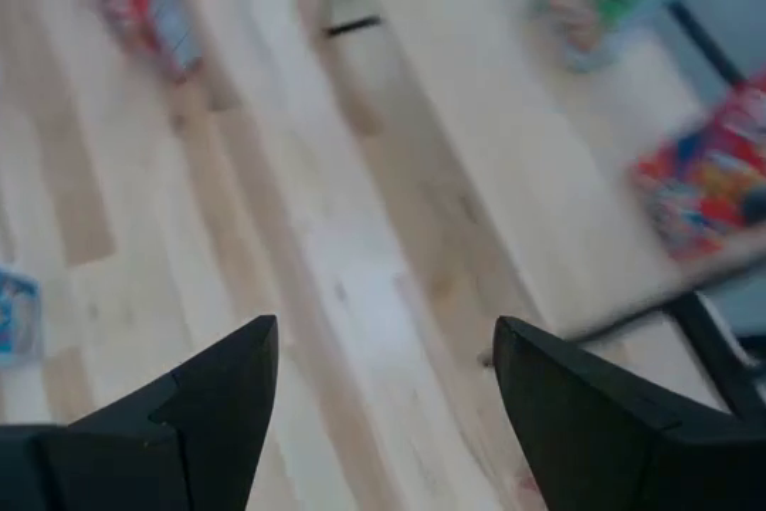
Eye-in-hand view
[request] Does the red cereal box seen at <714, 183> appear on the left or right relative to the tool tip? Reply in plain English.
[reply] My answer: right.
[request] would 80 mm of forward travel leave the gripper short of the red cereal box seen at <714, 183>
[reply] yes
